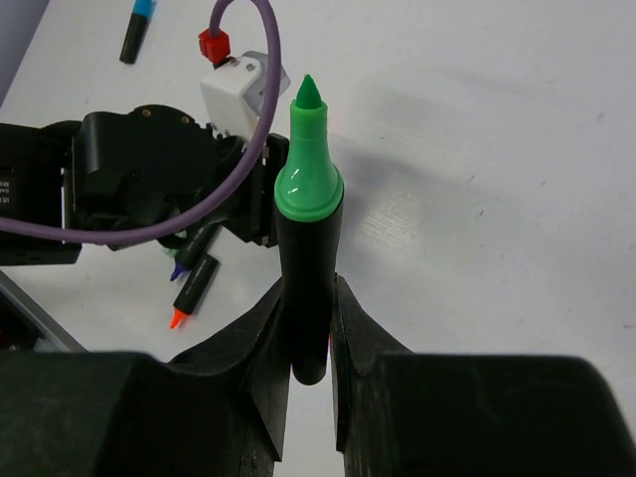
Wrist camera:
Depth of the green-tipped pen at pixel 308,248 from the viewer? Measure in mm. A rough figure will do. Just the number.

95

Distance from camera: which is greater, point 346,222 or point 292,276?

point 346,222

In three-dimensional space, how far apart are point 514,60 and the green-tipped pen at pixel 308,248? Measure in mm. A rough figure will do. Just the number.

382

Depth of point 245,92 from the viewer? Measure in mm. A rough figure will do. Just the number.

277

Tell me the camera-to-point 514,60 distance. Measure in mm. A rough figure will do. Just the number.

378

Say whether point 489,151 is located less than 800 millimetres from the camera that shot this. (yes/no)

Yes

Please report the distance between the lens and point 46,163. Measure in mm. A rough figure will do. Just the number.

244

